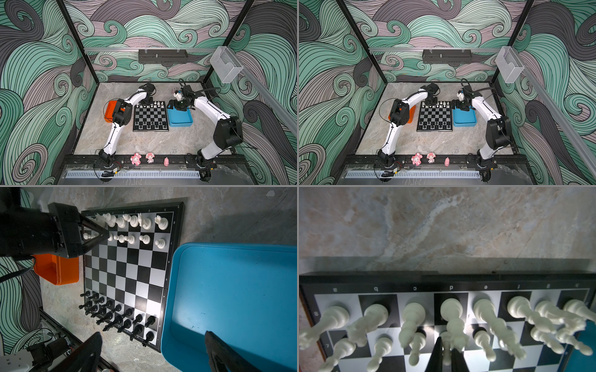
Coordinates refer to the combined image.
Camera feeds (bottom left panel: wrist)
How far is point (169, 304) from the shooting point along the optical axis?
19.1 cm

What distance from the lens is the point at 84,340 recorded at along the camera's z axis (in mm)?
413

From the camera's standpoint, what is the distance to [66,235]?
0.141m

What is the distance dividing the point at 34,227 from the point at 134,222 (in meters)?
0.141

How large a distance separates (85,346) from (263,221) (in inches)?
9.62

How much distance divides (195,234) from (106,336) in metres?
0.372

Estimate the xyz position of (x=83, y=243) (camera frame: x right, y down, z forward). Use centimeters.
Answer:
(-12.1, -5.6, 18.2)

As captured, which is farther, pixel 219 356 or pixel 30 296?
pixel 30 296

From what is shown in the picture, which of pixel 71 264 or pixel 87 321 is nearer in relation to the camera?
pixel 71 264

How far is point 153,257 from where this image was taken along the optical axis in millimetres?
207

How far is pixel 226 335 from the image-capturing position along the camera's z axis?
7.09 inches

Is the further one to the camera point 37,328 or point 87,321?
point 37,328

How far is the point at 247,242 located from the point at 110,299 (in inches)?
11.85

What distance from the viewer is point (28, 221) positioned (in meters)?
0.126

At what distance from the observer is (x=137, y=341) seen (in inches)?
11.10

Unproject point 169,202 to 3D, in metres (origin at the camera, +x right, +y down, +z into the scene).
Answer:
(0.028, -0.122, 0.180)

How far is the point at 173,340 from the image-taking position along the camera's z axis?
0.722 ft
